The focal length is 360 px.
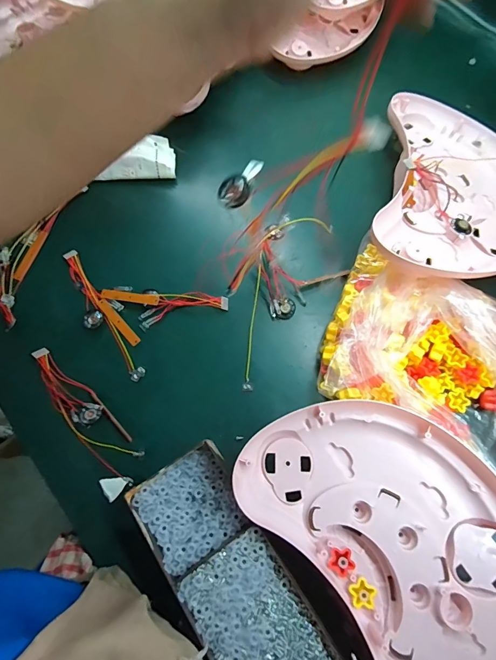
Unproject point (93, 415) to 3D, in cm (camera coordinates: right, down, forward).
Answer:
(-19.1, 10.6, 44.5)

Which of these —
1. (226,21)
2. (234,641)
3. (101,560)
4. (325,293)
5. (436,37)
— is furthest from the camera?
(436,37)

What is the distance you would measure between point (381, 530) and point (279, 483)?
11.5 centimetres

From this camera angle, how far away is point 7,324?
0.481 metres

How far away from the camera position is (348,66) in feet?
2.041

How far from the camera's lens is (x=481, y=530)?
376 millimetres

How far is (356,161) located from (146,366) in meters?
0.471

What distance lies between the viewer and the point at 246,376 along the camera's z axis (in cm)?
46.2

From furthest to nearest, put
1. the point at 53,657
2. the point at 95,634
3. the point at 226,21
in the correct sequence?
the point at 95,634 → the point at 53,657 → the point at 226,21

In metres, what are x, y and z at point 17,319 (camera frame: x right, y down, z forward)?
(-0.311, -0.014, 0.487)

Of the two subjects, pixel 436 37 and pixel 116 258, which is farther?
pixel 436 37

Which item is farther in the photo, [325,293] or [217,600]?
[325,293]

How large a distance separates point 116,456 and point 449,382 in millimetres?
420

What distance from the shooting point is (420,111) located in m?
0.577

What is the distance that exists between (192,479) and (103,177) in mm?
462

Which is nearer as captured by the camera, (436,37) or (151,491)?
(151,491)

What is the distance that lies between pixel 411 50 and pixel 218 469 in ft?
2.925

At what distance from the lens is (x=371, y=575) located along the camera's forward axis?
0.373m

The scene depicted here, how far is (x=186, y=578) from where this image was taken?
0.356 metres

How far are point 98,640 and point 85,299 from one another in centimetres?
38.0

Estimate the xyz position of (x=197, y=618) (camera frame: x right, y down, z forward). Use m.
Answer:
(-0.049, 0.278, 0.347)

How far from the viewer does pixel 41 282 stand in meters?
0.504

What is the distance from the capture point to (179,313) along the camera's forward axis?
491mm
